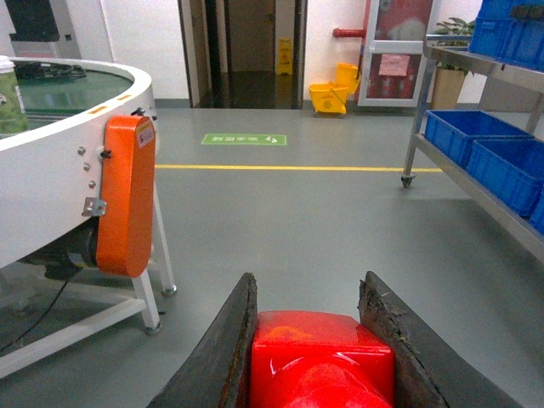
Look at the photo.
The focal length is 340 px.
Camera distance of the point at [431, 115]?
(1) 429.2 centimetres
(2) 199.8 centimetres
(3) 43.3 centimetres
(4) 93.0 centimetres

2

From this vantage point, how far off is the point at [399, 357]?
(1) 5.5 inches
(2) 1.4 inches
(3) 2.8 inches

3

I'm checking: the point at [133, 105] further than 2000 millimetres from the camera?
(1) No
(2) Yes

1

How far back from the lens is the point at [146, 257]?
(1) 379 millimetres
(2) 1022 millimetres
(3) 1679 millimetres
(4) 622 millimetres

2

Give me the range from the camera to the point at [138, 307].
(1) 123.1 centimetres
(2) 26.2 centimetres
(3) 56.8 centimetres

1

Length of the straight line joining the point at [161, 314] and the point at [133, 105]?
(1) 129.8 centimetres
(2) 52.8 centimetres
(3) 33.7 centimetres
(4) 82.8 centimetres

4

